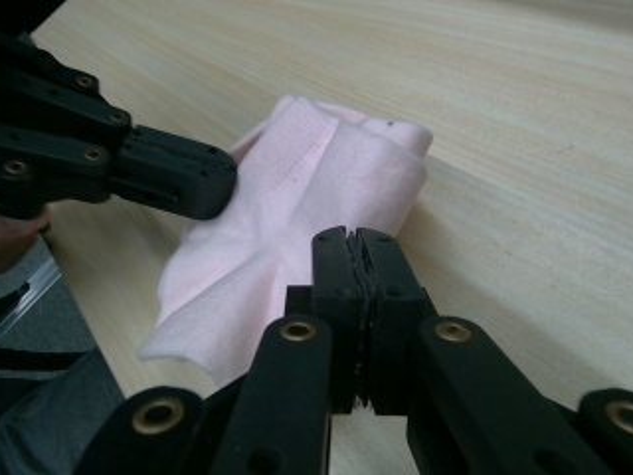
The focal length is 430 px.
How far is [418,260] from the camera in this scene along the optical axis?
0.454ft

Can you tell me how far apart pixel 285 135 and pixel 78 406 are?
0.20 meters

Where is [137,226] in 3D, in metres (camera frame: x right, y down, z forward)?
(-0.084, -0.005, 0.202)

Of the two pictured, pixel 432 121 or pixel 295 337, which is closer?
pixel 295 337

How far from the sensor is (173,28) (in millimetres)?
286

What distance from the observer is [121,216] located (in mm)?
211

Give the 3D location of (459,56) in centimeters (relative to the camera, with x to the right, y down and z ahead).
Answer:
(5.7, -7.2, 17.2)

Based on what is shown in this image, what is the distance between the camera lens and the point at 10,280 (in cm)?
119.4

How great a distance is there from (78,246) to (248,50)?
13.7cm

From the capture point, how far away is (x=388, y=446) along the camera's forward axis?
116 mm

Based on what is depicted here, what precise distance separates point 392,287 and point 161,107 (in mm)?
213

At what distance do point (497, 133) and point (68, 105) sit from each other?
15.1cm

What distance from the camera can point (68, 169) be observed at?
0.443ft

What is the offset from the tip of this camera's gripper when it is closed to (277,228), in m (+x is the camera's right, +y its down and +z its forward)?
(-0.019, -0.009, 0.012)

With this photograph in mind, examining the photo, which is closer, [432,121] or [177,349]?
[177,349]

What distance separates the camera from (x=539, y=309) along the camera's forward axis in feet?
0.39

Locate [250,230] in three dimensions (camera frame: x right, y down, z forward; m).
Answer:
(-0.021, -0.002, 0.136)

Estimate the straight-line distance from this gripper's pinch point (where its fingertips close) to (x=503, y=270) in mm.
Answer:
49

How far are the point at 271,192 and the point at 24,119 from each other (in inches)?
3.86

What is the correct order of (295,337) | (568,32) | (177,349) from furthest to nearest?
(568,32)
(177,349)
(295,337)

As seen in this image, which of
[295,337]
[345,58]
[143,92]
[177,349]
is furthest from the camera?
[143,92]

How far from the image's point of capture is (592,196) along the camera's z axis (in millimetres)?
126

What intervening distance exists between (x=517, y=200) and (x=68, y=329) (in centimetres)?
116.2

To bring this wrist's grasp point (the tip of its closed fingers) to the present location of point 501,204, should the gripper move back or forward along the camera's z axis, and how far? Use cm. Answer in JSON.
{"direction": "forward", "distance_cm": 2.3}

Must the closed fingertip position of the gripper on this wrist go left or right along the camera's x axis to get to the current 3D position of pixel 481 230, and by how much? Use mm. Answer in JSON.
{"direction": "right", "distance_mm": 43}

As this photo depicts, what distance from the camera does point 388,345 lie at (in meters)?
0.07

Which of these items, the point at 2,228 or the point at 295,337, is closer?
the point at 295,337
